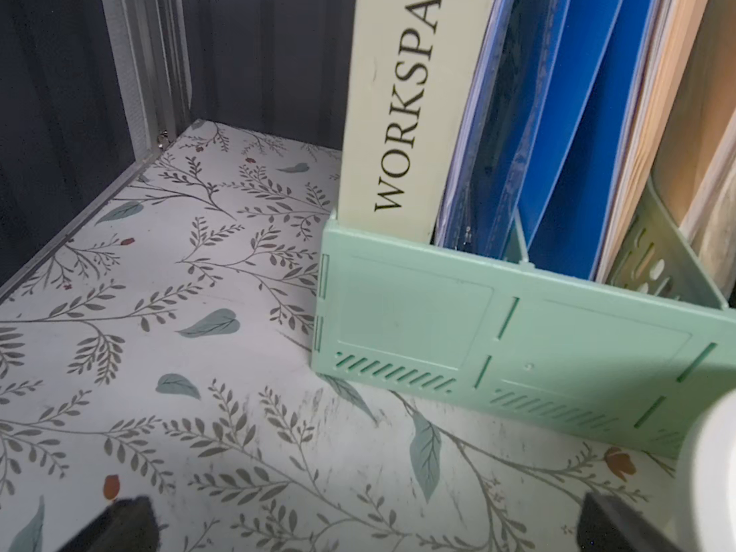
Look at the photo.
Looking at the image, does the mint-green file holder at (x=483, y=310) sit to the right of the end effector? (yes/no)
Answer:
Yes.
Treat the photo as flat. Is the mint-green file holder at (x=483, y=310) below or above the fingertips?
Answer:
Above.
